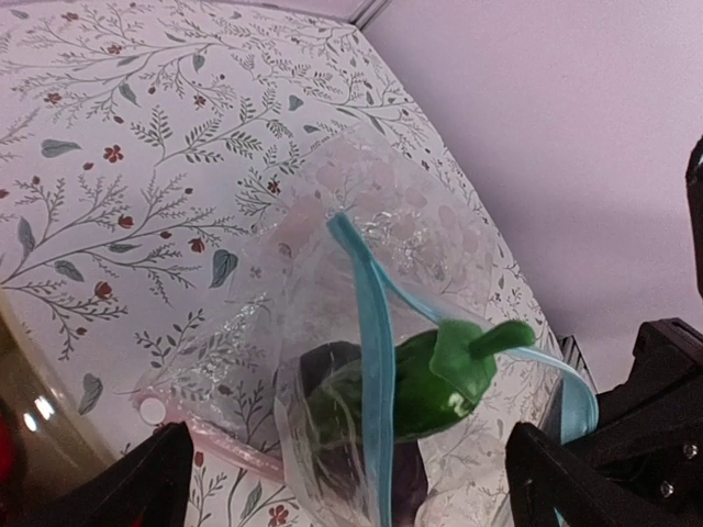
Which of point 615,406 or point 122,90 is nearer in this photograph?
point 615,406

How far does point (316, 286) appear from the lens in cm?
30.9

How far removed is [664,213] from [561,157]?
192 millimetres

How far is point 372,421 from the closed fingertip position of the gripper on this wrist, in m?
0.011

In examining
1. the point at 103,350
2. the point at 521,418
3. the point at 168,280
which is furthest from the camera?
the point at 521,418

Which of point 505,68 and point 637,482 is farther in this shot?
point 505,68

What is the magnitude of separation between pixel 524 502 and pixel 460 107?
2.075 feet

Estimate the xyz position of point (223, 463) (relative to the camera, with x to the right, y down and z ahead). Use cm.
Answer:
(-7.9, 13.0, 20.4)

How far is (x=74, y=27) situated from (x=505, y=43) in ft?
1.971

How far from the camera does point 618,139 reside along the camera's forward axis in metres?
0.446

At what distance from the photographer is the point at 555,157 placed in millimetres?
521

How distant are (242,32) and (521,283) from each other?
542 mm

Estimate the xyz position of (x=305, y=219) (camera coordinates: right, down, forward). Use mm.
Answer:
(-38, -36, 333)

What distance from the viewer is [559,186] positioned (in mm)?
532

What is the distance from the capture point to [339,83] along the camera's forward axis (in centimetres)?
47.1

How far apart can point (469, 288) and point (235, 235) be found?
0.294m

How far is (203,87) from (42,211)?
20.0 centimetres

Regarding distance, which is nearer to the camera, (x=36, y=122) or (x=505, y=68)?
(x=36, y=122)

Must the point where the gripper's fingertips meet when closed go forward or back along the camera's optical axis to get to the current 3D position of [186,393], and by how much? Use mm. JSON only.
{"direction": "forward", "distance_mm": 117}

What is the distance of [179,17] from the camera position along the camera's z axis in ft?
1.129

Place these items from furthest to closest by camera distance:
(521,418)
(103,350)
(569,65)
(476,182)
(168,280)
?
1. (476,182)
2. (569,65)
3. (521,418)
4. (168,280)
5. (103,350)

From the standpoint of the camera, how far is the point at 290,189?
33.7cm

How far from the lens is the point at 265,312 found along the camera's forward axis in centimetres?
27.1

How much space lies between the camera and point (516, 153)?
1.842 ft

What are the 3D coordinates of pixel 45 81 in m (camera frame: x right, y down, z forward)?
(-0.254, -0.149, 0.219)

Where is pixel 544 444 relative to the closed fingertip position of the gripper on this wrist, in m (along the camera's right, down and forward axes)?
(0.048, -0.006, -0.018)

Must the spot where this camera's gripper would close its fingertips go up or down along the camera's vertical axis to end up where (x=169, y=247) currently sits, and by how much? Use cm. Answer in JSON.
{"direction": "up", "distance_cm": 6.0}
